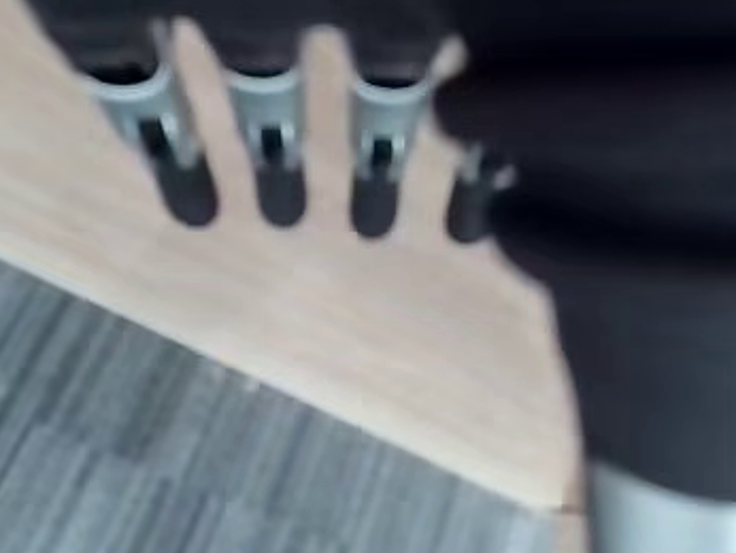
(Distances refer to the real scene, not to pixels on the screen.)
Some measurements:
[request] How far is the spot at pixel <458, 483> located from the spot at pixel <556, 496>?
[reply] 4.1 inches.
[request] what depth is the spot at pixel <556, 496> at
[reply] 25.9 inches.
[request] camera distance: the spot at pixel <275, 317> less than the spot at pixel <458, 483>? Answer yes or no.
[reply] Yes.
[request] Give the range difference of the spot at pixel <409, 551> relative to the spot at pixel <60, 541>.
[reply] 4.7 inches.
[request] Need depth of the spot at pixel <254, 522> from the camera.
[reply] 22.3 inches.
